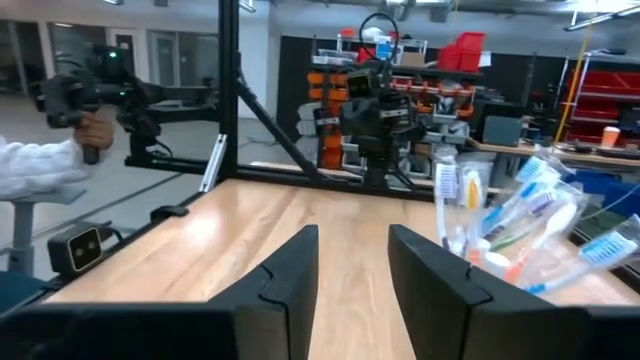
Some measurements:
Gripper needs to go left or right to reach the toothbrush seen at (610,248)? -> Right, judging by the image.
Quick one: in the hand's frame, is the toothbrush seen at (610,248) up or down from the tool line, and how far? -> Go 0.104 m down.
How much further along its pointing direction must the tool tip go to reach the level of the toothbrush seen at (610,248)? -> Roughly 0.155 m.
